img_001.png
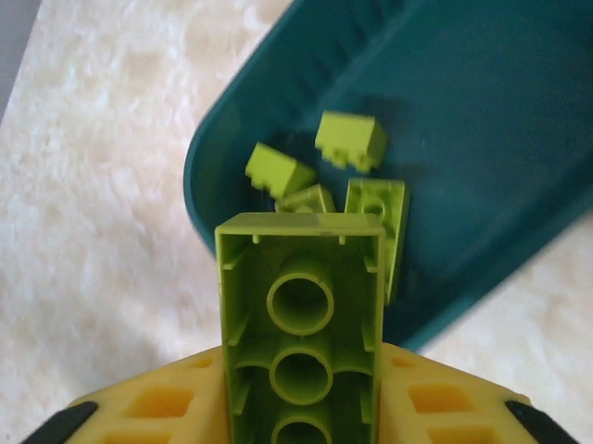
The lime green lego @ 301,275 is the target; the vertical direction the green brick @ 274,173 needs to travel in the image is down.
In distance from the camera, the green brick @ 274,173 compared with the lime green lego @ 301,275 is farther.
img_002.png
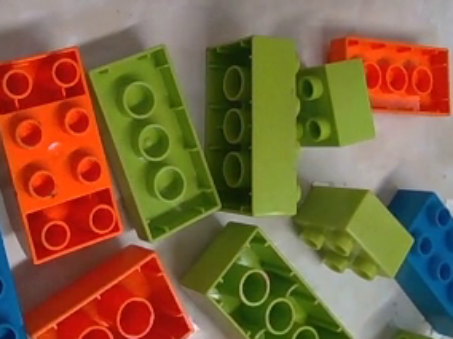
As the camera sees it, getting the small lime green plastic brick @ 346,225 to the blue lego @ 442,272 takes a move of 5.3 centimeters to the right, 2.8 centimeters down and 3.5 centimeters forward.
